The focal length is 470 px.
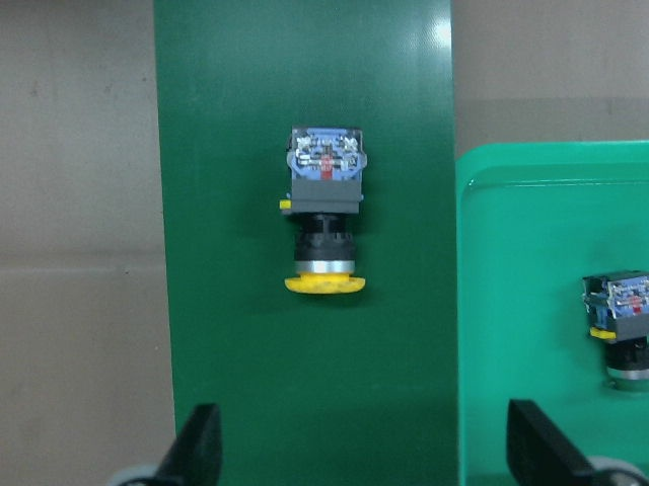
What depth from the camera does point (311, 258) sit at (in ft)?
0.700

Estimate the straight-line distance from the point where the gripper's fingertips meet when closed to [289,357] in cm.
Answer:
8.5

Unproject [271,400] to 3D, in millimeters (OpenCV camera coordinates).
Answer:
(-30, 82, 239)

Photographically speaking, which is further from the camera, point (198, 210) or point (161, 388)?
point (161, 388)

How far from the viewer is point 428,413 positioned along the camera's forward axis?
0.244 metres

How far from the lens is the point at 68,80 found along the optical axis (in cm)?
29.4

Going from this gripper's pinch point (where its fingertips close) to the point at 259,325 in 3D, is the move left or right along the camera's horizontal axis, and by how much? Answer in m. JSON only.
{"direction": "left", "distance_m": 0.047}

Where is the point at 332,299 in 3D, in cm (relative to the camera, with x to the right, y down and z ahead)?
(0.1, 3.0, 23.8)

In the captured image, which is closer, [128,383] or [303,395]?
[303,395]

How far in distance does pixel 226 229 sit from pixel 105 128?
5.10 inches

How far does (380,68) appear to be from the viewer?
23.3 cm

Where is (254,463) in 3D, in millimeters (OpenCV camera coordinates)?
(-39, 115, 240)

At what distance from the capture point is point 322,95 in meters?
0.232

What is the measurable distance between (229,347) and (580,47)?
29.6 centimetres

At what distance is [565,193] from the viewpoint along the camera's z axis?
31.5cm

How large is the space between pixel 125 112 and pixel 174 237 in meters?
0.117

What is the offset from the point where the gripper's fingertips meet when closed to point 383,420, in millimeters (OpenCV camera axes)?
(17, 34, 84)

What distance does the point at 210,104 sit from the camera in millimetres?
229

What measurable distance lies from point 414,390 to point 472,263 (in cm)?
10.8

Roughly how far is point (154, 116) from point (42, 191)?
0.086 m

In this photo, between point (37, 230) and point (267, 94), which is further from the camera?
point (37, 230)

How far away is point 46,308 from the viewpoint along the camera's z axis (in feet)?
0.987

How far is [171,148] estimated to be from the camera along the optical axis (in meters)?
0.229

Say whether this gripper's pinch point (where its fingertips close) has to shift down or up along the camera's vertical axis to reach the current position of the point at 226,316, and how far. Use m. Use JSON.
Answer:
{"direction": "up", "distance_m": 0.022}

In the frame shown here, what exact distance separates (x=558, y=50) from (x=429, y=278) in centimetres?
19.3
